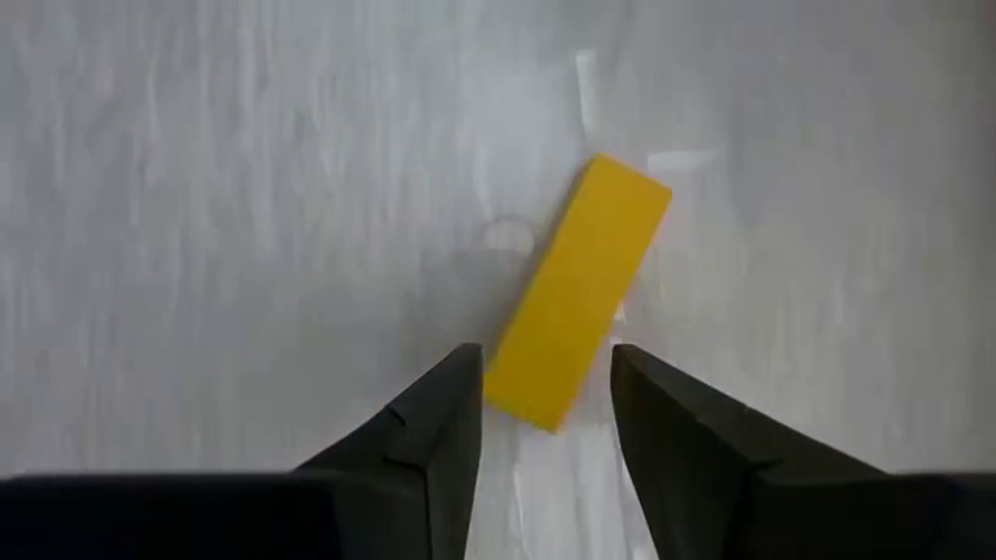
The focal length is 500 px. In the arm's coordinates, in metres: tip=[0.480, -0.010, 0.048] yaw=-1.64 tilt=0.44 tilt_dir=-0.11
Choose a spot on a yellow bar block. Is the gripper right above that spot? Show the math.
Yellow bar block: at (579, 291)
Going straight down, the gripper lands at: (531, 357)
Gap right in the image ≈ 0.013 m
Gap up in the image ≈ 0.018 m
Image right, in the arm's axes = (cos(yaw), sin(yaw)) = (cos(-1.64), sin(-1.64)) = (-0.069, -0.998)
Image up, in the arm's axes = (-sin(yaw), cos(yaw)) = (0.998, -0.069)
Move = gap right · image right + gap up · image up = 0.013 · (-0.069, -0.998) + 0.018 · (0.998, -0.069) = (0.017, -0.014) m
Goal = tip + move = (0.480, -0.010) + (0.017, -0.014) = (0.497, -0.024) m
Length of the move = √(0.017² + (-0.014)²) = 0.022 m
Lined up (within 0.02 m)? 0.022 ≥ 0.02, so no
